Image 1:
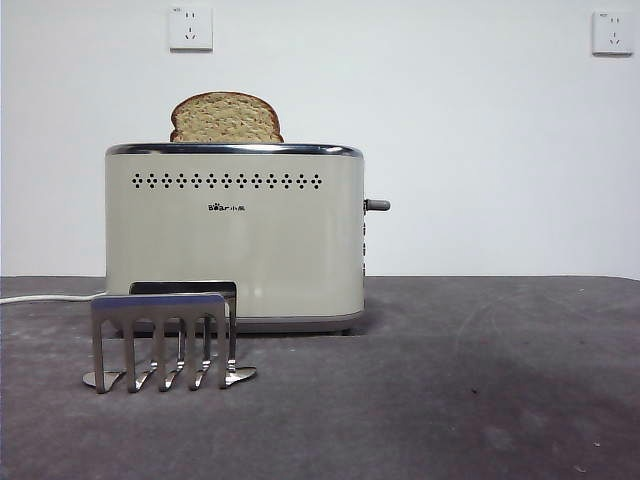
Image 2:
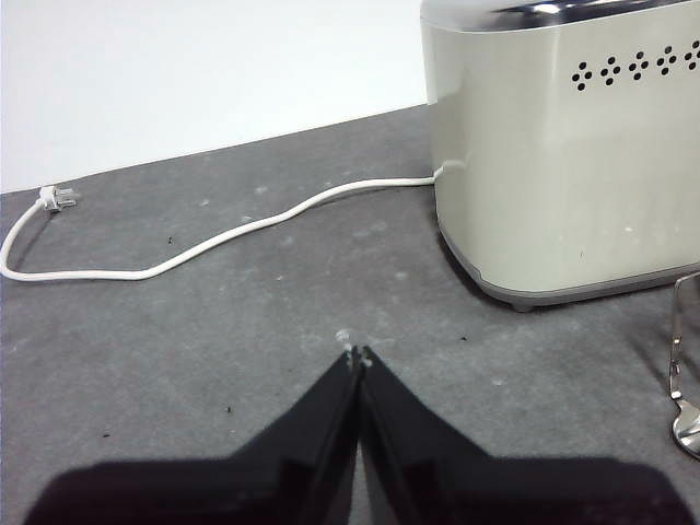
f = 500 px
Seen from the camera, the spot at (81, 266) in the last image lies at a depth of 47.8 centimeters.
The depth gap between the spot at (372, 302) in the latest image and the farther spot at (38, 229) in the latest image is 22.2 centimeters.
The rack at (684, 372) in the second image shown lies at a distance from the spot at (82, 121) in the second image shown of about 74.0 centimeters.
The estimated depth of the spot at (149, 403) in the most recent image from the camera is 30.4 centimeters.
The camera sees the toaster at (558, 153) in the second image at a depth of 24.8 centimeters.
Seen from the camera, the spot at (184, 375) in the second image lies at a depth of 32.0 centimeters.
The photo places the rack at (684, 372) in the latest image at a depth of 25.9 centimeters.
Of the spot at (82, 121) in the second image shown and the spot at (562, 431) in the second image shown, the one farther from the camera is the spot at (82, 121) in the second image shown.
